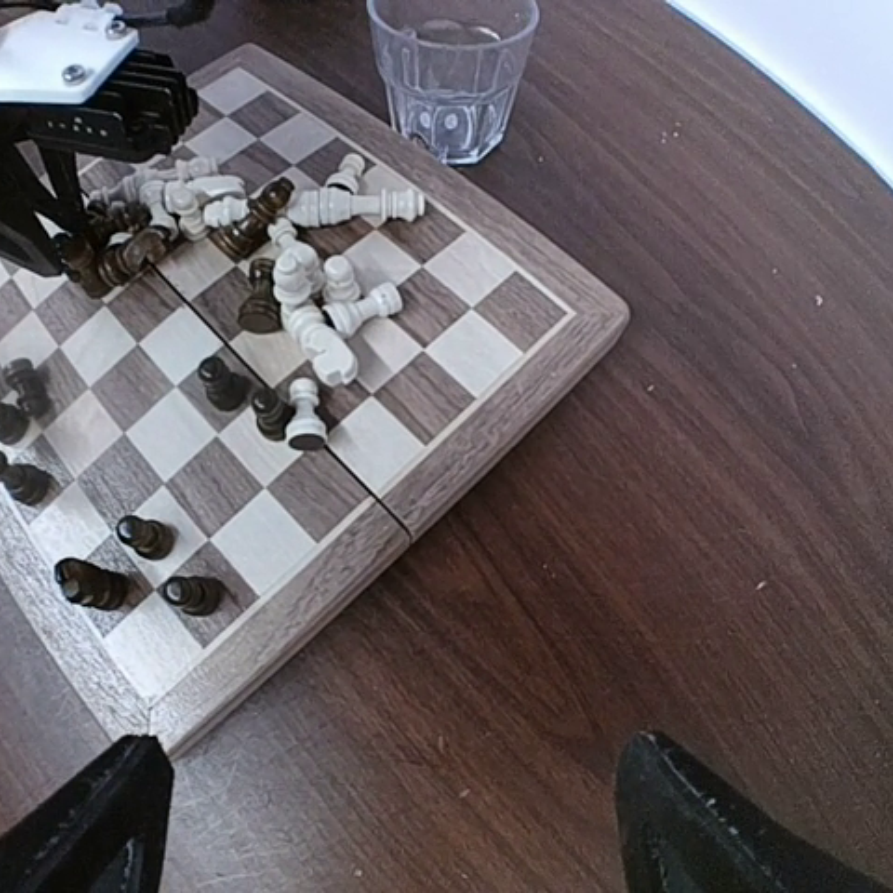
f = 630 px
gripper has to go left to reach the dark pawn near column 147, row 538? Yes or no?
Yes.
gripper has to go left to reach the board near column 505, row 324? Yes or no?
No.
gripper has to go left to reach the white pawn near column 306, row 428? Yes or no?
Yes.
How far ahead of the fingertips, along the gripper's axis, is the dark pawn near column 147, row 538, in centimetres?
12.4 cm.
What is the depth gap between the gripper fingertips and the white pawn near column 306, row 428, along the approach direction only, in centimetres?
15.4 cm.
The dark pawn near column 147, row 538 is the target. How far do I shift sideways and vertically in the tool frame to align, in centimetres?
8.9 cm left, 3.4 cm down.
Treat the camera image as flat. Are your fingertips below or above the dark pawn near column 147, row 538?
Below.
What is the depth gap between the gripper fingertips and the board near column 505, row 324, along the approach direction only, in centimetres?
20.1 cm.
